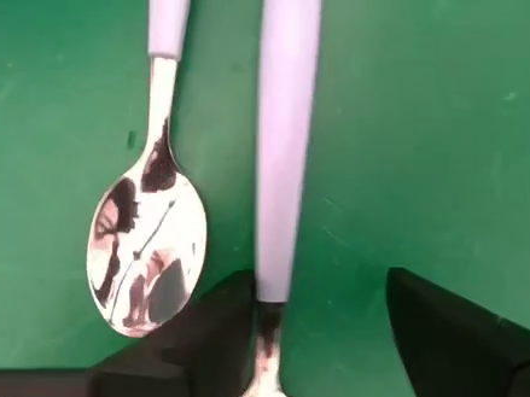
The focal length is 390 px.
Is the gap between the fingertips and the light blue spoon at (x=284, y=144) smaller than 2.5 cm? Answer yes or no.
No
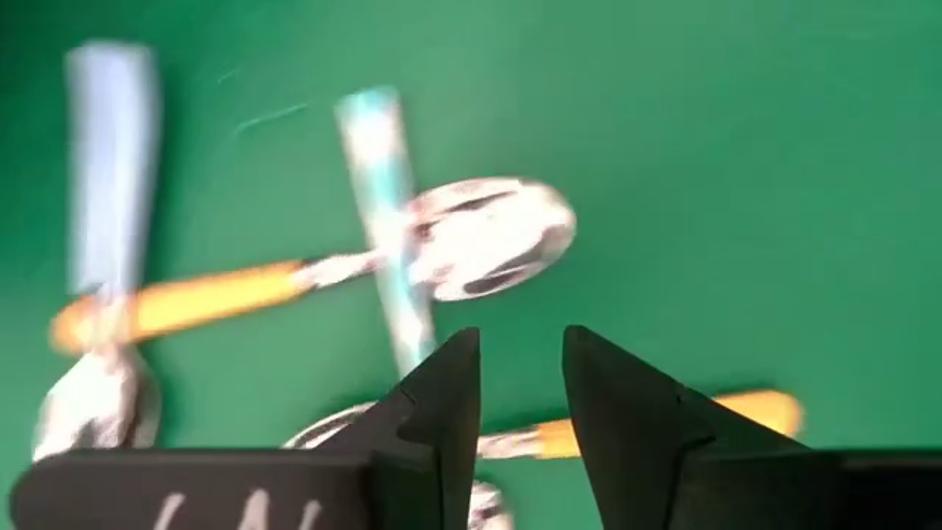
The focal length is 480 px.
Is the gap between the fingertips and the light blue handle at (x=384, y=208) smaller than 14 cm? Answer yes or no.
Yes
